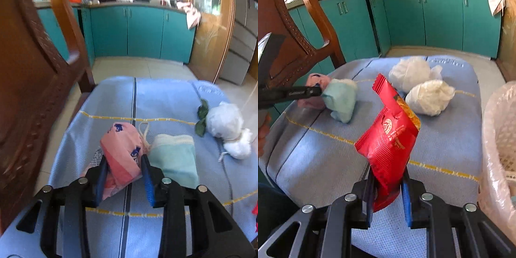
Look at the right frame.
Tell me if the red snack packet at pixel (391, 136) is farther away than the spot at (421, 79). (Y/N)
N.
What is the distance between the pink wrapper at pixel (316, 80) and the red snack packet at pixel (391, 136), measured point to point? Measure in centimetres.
I'd say 23.1 cm.
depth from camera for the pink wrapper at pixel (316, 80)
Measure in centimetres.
24.2 cm, roughly.
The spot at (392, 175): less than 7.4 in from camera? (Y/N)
Y.
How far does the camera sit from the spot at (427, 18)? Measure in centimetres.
111.9 cm from the camera.
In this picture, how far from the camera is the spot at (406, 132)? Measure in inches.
It's roughly 3.4 in from the lens.
